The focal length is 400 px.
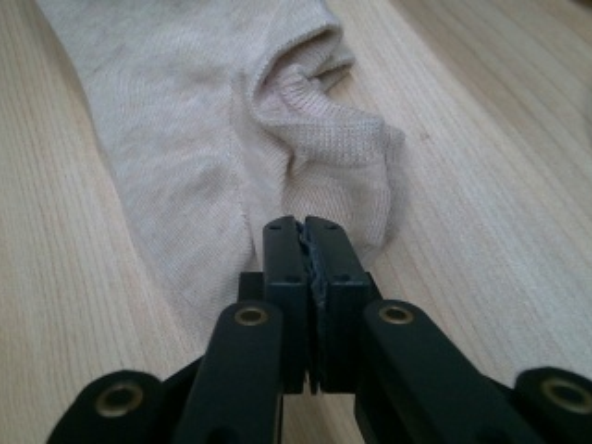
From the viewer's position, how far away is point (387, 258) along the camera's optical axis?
11.7 cm

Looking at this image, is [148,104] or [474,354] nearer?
[474,354]

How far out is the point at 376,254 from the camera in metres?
0.116

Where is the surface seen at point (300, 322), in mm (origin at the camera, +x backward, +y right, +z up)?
(-64, 1, -16)

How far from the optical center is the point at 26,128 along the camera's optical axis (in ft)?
0.460

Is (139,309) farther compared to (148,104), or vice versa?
(148,104)

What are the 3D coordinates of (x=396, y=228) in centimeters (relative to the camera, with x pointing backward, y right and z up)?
(-11.9, 2.9, -0.2)

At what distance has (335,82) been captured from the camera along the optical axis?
135mm

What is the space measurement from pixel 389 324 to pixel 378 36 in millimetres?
115

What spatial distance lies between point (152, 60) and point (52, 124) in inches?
1.71

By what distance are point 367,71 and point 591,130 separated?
0.068 meters

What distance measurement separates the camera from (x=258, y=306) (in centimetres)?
6.0

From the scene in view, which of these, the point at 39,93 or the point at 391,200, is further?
the point at 39,93

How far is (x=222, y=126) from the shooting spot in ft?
0.430

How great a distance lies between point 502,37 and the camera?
13.6 cm

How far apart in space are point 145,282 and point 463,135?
4.20 inches

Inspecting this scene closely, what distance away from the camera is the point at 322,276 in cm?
6.8

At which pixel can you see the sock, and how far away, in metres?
[180,139], 0.133 metres
